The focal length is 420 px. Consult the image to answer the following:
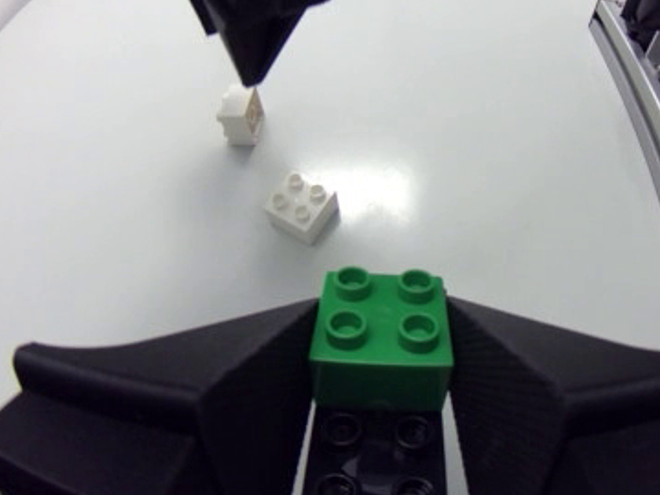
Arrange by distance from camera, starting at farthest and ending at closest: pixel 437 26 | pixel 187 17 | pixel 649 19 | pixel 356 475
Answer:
pixel 187 17, pixel 437 26, pixel 649 19, pixel 356 475

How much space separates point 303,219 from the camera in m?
0.232

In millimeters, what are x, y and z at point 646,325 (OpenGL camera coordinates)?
(189, -55, -197)

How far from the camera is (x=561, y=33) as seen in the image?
0.309 meters

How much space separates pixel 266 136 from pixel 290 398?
236 mm

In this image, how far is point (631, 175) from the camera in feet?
0.787

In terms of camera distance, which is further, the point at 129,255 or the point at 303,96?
the point at 303,96

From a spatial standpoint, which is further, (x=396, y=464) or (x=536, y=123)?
(x=536, y=123)

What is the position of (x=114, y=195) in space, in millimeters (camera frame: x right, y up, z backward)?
(-163, 34, -282)

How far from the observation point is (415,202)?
252mm

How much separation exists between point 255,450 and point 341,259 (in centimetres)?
18.4

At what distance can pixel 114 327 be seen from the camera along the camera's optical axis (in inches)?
9.38

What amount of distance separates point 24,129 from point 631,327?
1.778 ft

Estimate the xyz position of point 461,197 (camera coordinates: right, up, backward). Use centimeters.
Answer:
(8.2, 3.1, -25.0)

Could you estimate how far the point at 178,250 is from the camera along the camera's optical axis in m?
0.256

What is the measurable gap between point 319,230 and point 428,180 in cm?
7.6

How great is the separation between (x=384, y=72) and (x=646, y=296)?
25.2 cm

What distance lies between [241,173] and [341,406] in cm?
21.0

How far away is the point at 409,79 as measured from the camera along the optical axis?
297mm

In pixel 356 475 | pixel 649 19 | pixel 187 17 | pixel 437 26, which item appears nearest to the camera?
pixel 356 475

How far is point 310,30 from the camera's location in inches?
13.24

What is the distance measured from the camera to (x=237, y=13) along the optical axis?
5.42 inches

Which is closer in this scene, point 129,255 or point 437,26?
point 129,255
